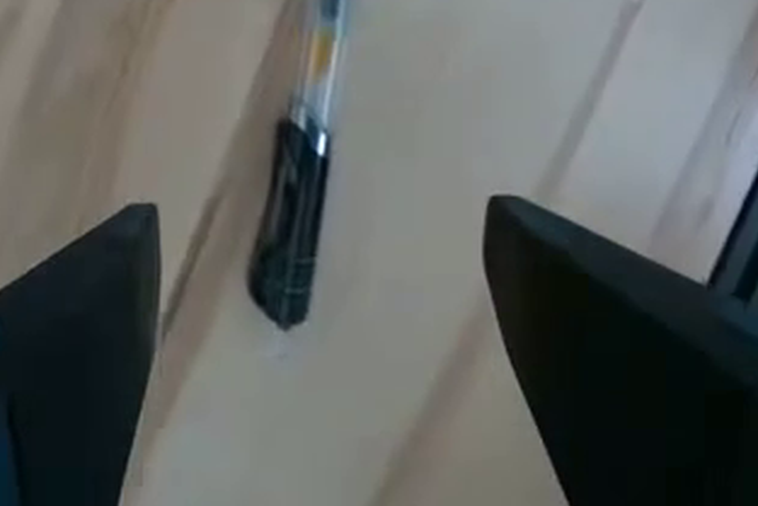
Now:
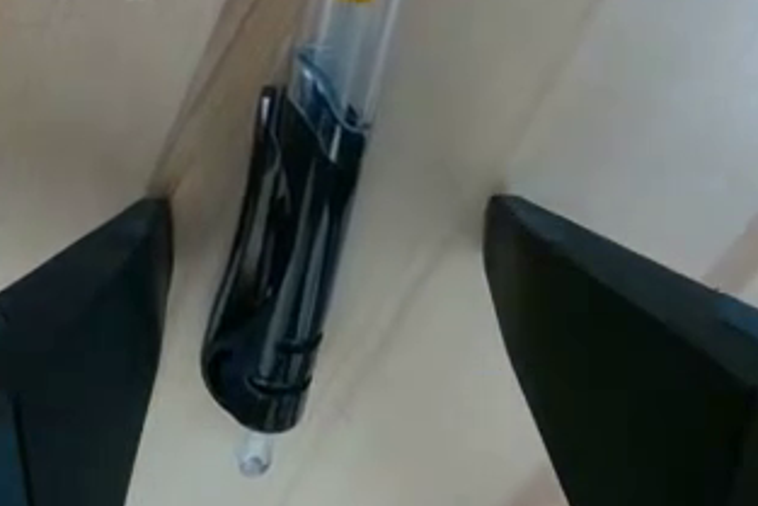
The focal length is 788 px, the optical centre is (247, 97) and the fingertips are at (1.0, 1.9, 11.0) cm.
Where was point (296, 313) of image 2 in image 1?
[303, 244]
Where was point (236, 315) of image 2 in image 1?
[267, 250]
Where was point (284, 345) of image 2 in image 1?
[298, 263]
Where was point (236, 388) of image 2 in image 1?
[271, 295]
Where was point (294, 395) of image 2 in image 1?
[300, 292]
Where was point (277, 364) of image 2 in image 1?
[295, 276]
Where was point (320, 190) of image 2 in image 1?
[312, 172]
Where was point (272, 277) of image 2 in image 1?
[285, 226]
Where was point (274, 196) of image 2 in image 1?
[287, 180]
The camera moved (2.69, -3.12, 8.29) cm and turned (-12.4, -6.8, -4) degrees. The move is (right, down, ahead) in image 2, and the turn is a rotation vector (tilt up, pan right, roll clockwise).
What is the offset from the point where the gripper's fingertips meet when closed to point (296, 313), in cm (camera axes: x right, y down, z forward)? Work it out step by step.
In image 1: (303, 244)
Lens distortion: small
Without the rotation = (303, 244) rotated by (12.4, 6.8, 4) degrees = (392, 79)
Shift in y = 79 - 313 = -234 px
Pixels from centre = 79 - 97 = -18 px
Depth = (focal length × move down - pixels from centre × move ahead) / shift = (788 × (-3.12) - (-18) × 8.29) / (-234) = (-2458.56 - (-149.22)) / (-234) = -2309.34 / (-234) = 9.9 cm
Right of the camera = (x - centre x) × depth / focal length = (296 - 247) × 9.9 / 788 = 0.6 cm
Down from the camera = (y - centre y) × depth / focal length = (313 - 97) × 9.9 / 788 = 2.7 cm
Offset = (right, down, depth) - fingertips = (0.6, 2.7, 9.9) - (1.0, 1.9, 11.0) = (-0.4, 0.8, -1.1) cm
If I closed now, would that point be between the fingertips? yes
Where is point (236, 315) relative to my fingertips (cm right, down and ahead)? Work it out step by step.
In image 1: (267, 250)
Lens distortion: small
Without the rotation = (267, 250) rotated by (12.4, 6.8, 4) degrees = (356, 82)
Shift in y = 82 - 315 = -233 px
Pixels from centre = 82 - 97 = -15 px
Depth = (focal length × move down - pixels from centre × move ahead) / shift = (788 × (-3.12) - (-15) × 8.29) / (-233) = (-2458.56 - (-124.35)) / (-233) = -2334.21 / (-233) = 10.0 cm
Right of the camera = (x - centre x) × depth / focal length = (236 - 247) × 10.0 / 788 = -0.1 cm
Down from the camera = (y - centre y) × depth / focal length = (315 - 97) × 10.0 / 788 = 2.8 cm
Offset = (right, down, depth) - fingertips = (-0.1, 2.8, 10.0) - (1.0, 1.9, 11.0) = (-1.1, 0.9, -1.0) cm
If I closed now, would that point be between the fingertips? yes
